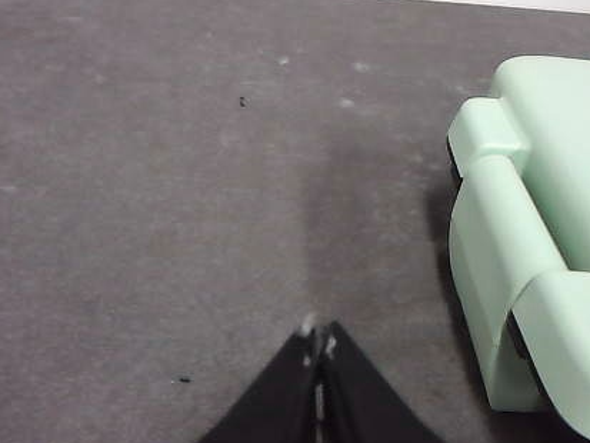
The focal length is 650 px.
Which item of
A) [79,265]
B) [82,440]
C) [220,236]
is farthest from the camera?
[220,236]

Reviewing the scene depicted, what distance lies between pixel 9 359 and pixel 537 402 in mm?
204

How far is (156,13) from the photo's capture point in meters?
0.585

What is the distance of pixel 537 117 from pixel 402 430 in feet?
0.755

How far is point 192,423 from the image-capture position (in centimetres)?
24.4

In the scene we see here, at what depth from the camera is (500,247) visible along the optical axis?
0.236 metres

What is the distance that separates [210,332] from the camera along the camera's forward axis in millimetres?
280

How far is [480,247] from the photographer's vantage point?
0.255 metres

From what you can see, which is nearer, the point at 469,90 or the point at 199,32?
the point at 469,90

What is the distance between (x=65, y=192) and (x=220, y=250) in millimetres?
96

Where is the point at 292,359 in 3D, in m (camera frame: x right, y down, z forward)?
(0.000, 0.022, 0.105)

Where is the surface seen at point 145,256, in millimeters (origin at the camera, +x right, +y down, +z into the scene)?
(-72, 17, 315)

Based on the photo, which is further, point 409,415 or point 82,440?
point 82,440

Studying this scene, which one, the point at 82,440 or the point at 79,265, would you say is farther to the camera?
the point at 79,265

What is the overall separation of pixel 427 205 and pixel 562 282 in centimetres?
16.6

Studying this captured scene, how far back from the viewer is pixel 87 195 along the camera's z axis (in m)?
0.352

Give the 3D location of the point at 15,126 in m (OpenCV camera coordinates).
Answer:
(-0.171, -0.058, 0.403)

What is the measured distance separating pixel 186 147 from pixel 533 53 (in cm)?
35.1

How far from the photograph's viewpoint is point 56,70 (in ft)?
1.547

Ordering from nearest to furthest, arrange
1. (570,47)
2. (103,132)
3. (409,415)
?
(409,415), (103,132), (570,47)

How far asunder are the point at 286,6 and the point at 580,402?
52.7 centimetres

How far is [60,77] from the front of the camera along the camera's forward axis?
1.513ft

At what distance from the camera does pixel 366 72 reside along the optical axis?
51.5 cm
